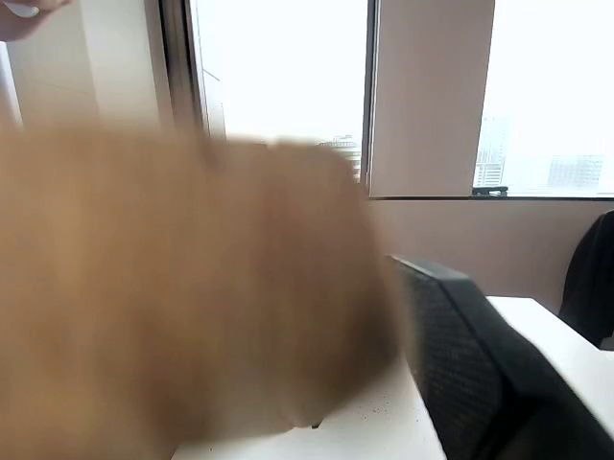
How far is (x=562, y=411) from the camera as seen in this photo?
0.146 feet

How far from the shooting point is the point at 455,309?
63mm

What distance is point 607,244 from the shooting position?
105.6 cm

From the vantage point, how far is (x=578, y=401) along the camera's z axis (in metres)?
0.046

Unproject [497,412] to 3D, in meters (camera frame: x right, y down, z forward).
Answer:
(0.035, 0.029, 0.051)

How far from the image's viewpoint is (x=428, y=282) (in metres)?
0.072

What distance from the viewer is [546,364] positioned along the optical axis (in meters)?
0.052

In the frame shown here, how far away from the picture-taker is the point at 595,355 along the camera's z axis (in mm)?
593

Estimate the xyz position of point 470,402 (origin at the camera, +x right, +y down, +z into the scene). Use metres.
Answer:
(0.033, 0.030, 0.057)

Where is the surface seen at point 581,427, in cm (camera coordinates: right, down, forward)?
(4.1, 2.6, 4.1)

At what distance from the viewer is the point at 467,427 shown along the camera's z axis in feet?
0.188

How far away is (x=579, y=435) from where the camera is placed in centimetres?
4.1
